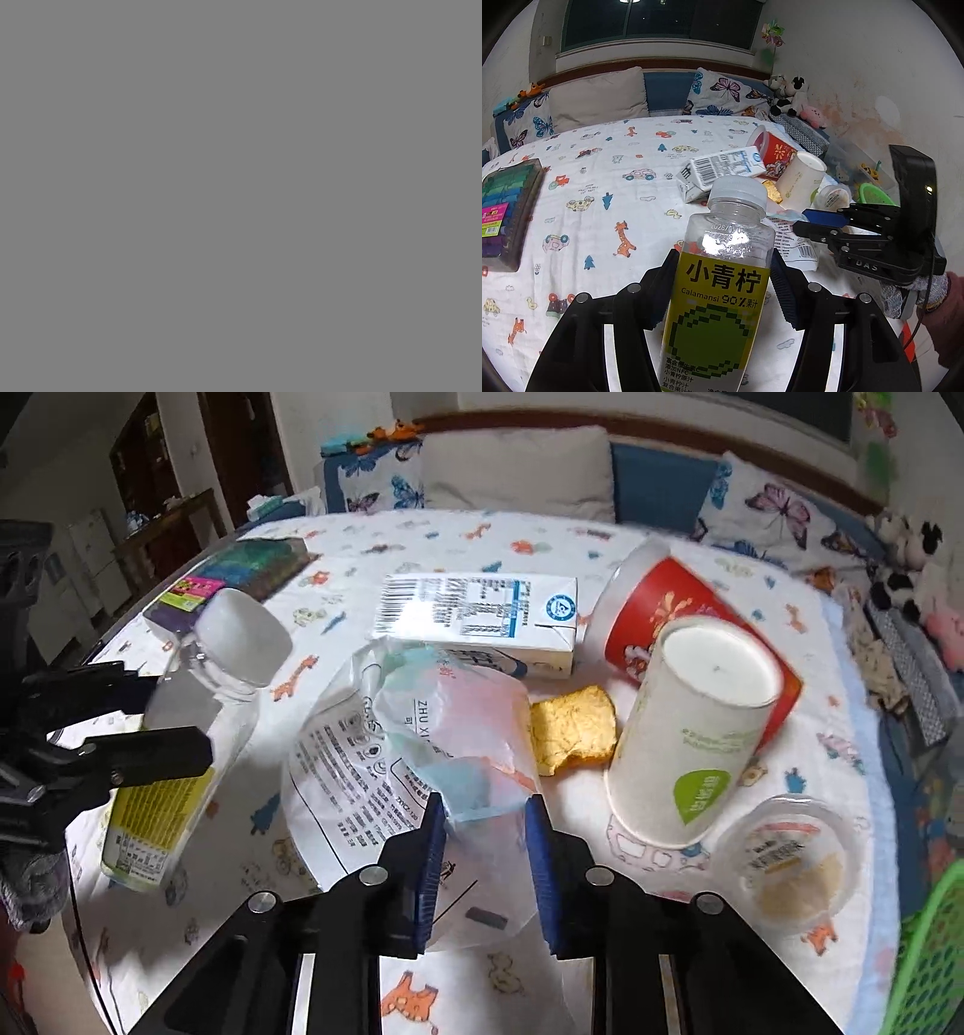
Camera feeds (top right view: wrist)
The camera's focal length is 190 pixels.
So how far away from us is the bench near 608,187 in this picture?
[A] 50 centimetres
[B] 24 centimetres
[C] 6 centimetres
[D] 12 centimetres
B
So how far away from us is point 592,270 in this picture?
[A] 58 centimetres
[B] 30 centimetres
[C] 16 centimetres
C
So how far away from us is point 714,51 in this picture?
[A] 139 centimetres
[B] 306 centimetres
[C] 64 centimetres
A
So how far away from us is point 805,226 in this picture?
[A] 18 centimetres
[B] 10 centimetres
A
So how far away from us is point 805,300 in this picture?
[A] 4 centimetres
[B] 7 centimetres
B
